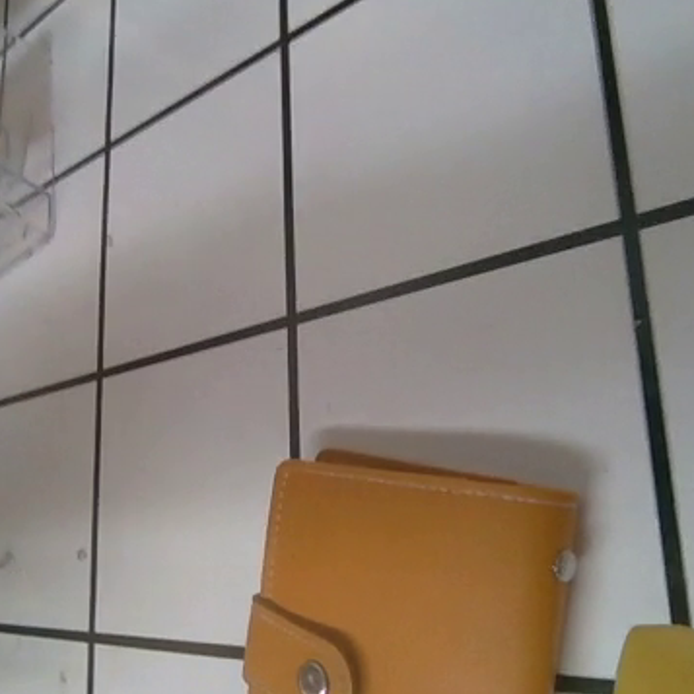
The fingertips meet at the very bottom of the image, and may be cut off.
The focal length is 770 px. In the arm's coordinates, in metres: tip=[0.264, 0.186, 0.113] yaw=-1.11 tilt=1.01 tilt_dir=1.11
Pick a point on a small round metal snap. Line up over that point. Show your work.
Small round metal snap: pixel (310, 685)
Where the gripper would land: (593, 637)
Offset right in the picture: about -0.061 m
Offset up in the picture: about -0.011 m
Picture right, in the arm's axes = (cos(yaw), sin(yaw)) = (cos(-1.11), sin(-1.11)) = (0.445, -0.896)
Picture up, in the arm's axes = (-sin(yaw), cos(yaw)) = (0.896, 0.445)
Move = offset right * picture right + offset up * picture up = -0.061 * (0.445, -0.896) + (-0.011) * (0.896, 0.445) = (-0.037, 0.050) m
New position = tip + move = (0.264, 0.186) + (-0.037, 0.050) = (0.227, 0.236) m
Length of the move = sqrt((-0.037)^2 + 0.050^2) = 0.062 m
Lined up to begin with (within 0.02 m)? 0.062 >= 0.02, so no
